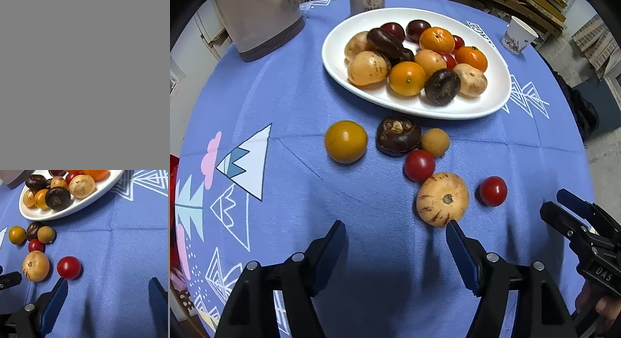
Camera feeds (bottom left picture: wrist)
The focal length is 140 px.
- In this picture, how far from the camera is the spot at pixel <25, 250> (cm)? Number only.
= 25.2
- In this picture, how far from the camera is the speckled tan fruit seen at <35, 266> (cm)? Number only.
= 18.7
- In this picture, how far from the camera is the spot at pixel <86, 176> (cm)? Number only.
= 19.2
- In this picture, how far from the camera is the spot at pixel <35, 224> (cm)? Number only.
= 23.1
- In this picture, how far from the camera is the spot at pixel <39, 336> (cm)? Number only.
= 7.0
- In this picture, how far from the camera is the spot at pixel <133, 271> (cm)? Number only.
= 15.3
